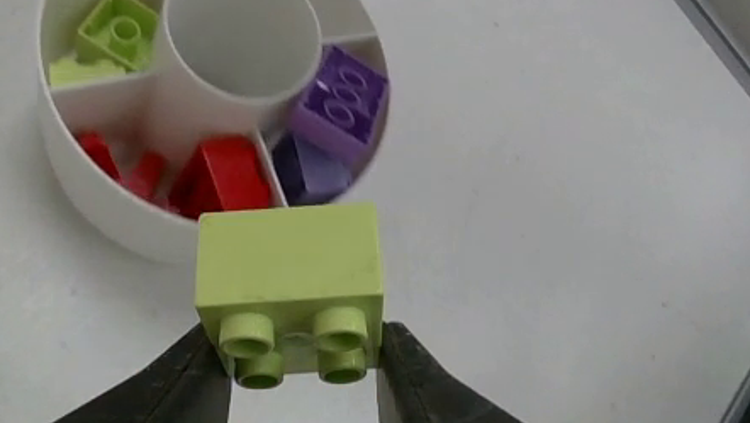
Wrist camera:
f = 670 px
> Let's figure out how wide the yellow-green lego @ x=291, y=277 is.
3 centimeters.
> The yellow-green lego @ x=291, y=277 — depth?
11 centimeters.
